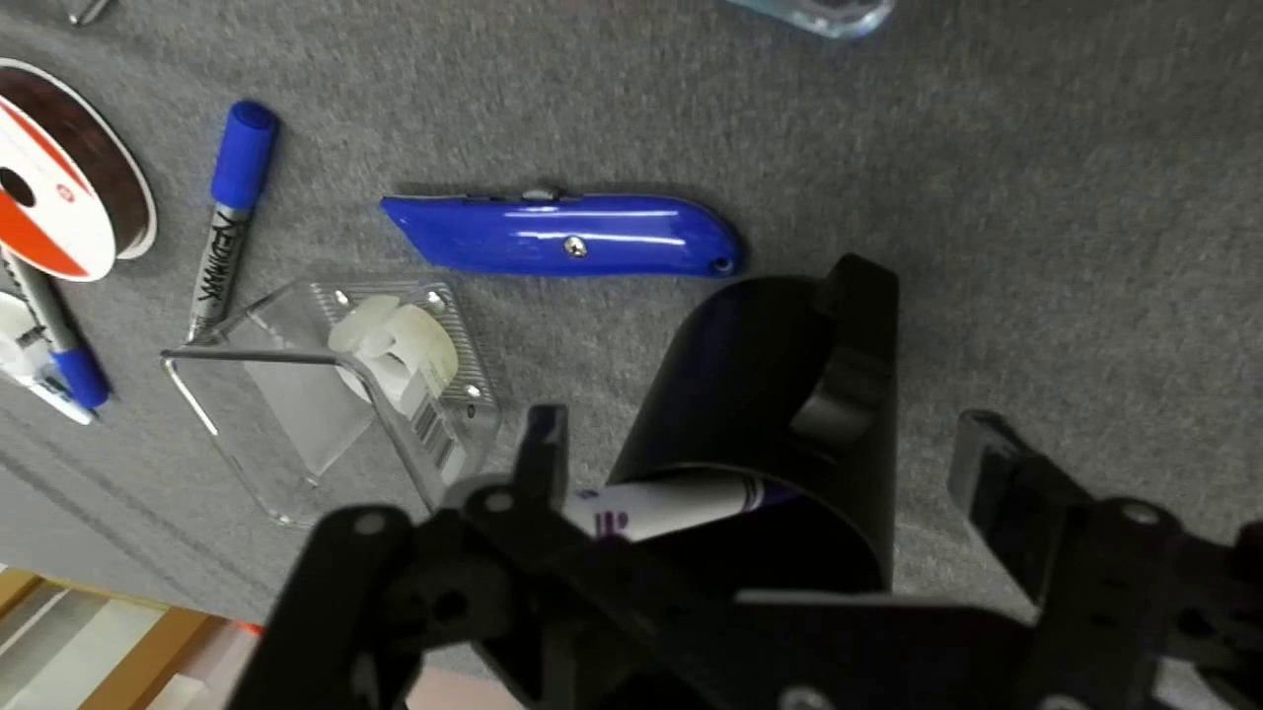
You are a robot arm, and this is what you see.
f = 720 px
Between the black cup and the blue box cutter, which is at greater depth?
blue box cutter
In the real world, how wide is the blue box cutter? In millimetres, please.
31
